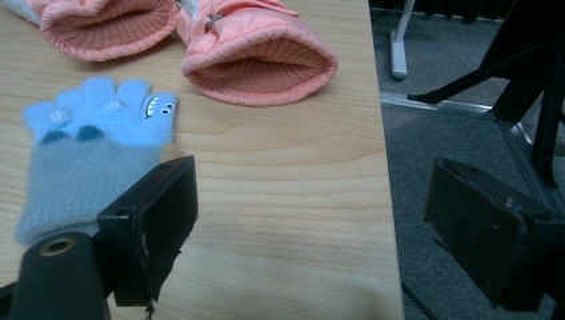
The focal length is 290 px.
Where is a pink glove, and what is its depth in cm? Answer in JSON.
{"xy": [257, 63], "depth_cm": 19.3}
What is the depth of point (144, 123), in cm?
16.9
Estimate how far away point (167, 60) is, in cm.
23.9
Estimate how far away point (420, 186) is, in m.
0.940
